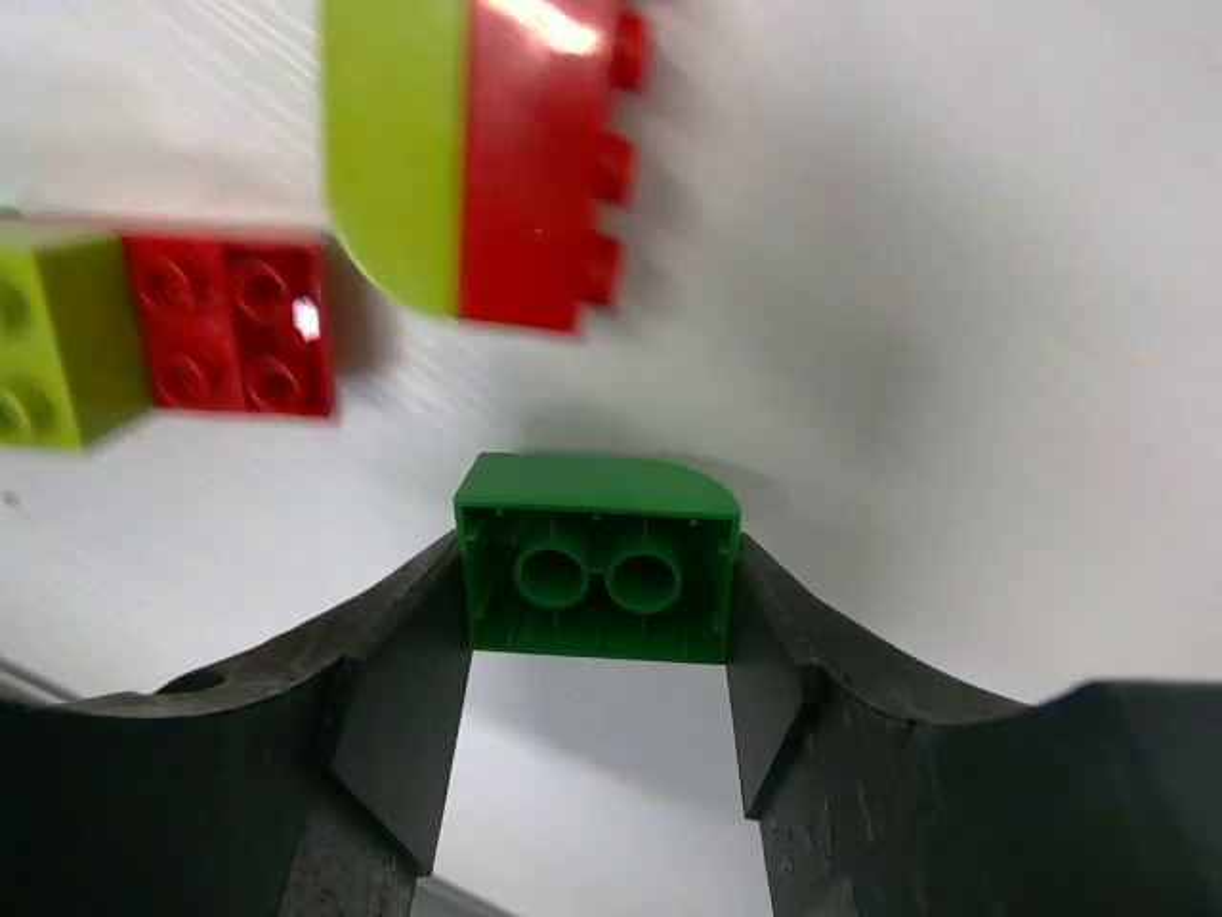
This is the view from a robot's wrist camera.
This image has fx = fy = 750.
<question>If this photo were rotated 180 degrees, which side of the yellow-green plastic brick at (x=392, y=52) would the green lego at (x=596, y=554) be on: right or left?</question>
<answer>left</answer>
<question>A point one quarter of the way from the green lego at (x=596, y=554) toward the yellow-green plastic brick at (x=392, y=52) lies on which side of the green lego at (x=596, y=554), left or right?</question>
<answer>left</answer>
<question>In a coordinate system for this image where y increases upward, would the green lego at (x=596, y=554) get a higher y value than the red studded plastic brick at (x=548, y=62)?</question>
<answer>no</answer>
